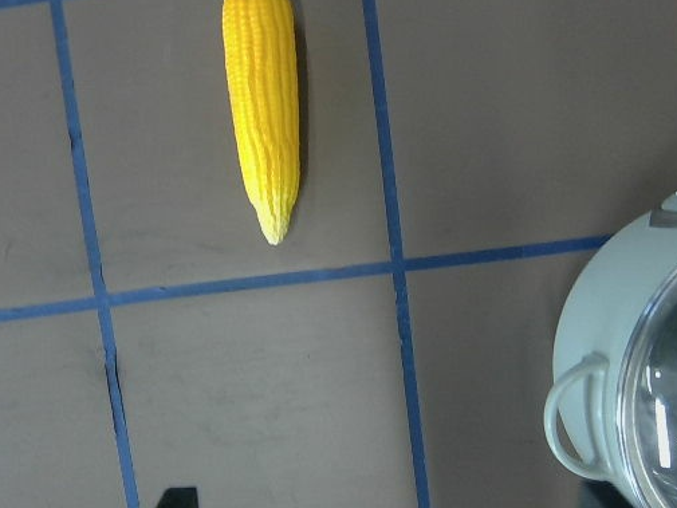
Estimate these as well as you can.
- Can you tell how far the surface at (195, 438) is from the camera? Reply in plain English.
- 506 millimetres from the camera.
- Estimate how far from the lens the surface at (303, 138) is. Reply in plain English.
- That's 484 millimetres.
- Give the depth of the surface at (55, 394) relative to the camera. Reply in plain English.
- Roughly 508 millimetres from the viewpoint.
